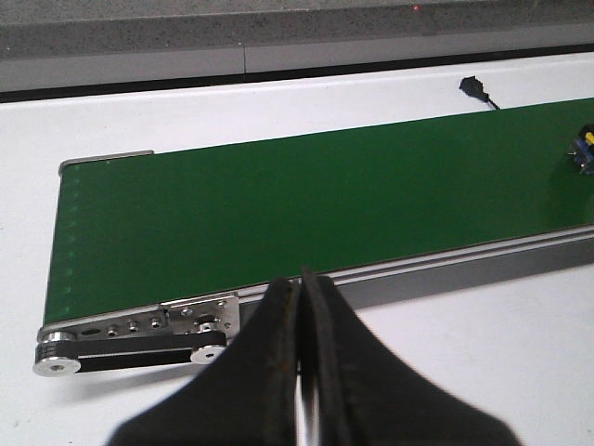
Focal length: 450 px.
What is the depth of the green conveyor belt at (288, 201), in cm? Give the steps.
Real size ≈ 44.5 cm
Edges: (54, 245), (565, 151)
Apparent size = √((565 − 54)² + (245 − 151)²) = 520 px
Distance from the camera = focal length × real size ÷ apparent size = 450 × 44.5 ÷ 520 = 38.5 cm
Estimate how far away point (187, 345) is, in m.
0.317
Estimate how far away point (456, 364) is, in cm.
36.6
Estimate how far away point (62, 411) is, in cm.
33.2
